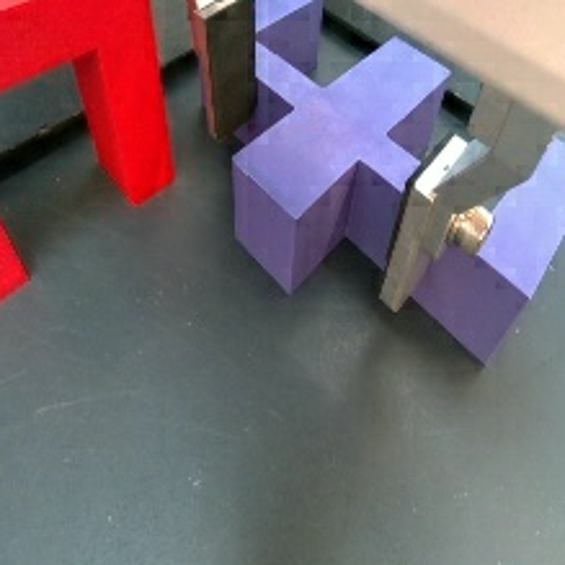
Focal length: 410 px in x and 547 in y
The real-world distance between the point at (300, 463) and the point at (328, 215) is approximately 6.3 centimetres.
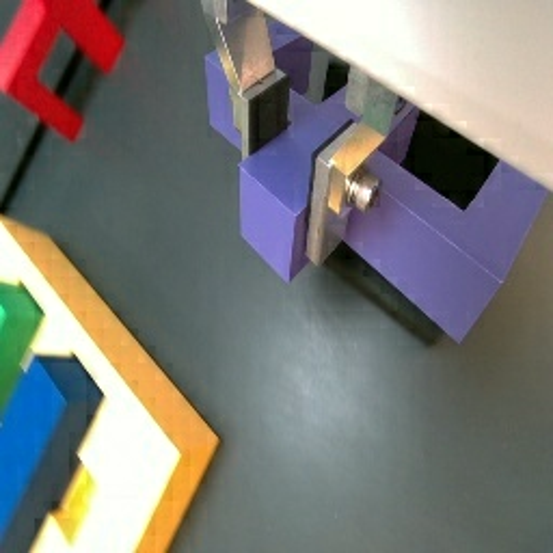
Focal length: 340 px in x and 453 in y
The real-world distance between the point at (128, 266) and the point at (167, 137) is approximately 9.3 centimetres.
